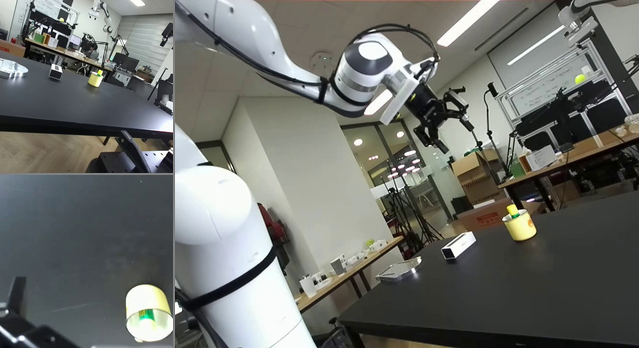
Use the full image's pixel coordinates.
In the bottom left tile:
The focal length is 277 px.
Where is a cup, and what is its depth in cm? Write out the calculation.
Position in the image: (145, 296)
Endpoints: (149, 284), (151, 341)
Size in pixels = √((151 - 149)² + (341 - 284)²) = 57 px
Real size ≈ 12.0 cm
Distance = focal length × real size / size in pixels = 277 × 12.0 / 57 = 58.3 cm
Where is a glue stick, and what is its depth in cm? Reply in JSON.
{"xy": [146, 314], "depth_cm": 55.4}
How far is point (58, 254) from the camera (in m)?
0.611
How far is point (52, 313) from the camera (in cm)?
71.5
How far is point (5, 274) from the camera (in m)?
0.670
